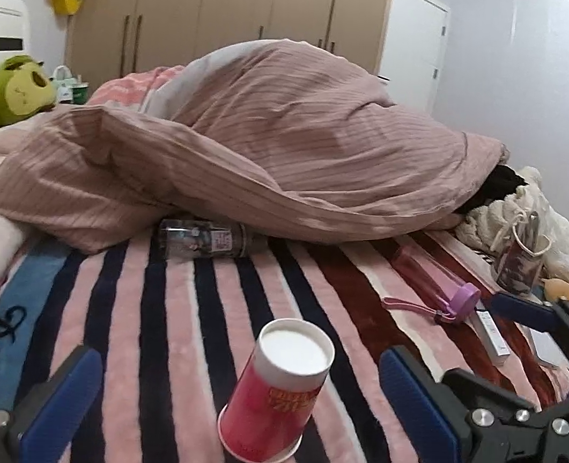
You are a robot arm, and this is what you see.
I need to know: is point <91, 154> over 66 centimetres from the camera? (yes/no)
No
i need the depth for point <371, 262>
(in cm) A rough figure will do.
61 centimetres
What's farther from the viewpoint: point <51, 334> or point <458, 309>?
Point <458, 309>
